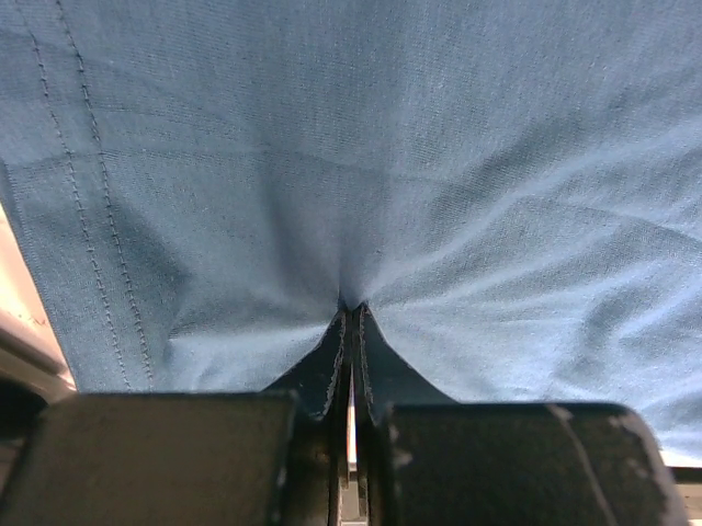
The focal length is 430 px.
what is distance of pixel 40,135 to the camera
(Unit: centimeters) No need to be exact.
about 10cm
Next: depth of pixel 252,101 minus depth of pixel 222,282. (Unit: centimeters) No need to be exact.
about -4cm
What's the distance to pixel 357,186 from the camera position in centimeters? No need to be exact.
about 11cm
